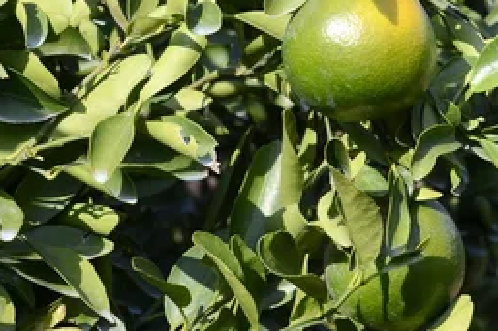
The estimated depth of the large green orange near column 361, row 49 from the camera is 100.8 centimeters.
